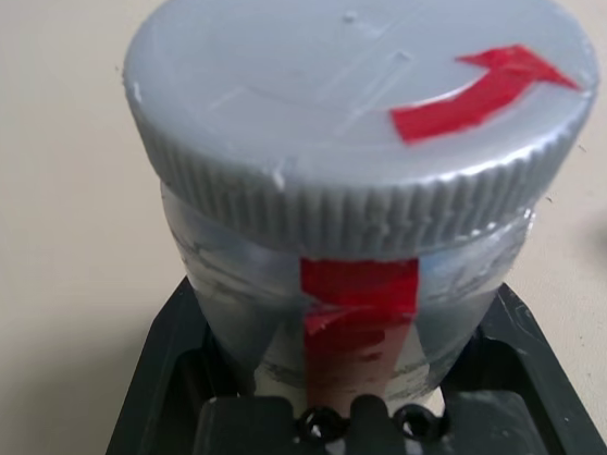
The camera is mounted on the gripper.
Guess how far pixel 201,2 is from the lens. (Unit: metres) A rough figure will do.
0.06 metres
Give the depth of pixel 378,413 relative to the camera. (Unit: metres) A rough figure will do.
0.06 metres
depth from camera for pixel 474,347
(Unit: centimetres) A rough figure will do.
8 centimetres
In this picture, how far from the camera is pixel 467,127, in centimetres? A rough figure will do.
5 centimetres
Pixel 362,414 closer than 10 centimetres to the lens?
yes
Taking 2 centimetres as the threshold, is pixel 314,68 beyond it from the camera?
yes
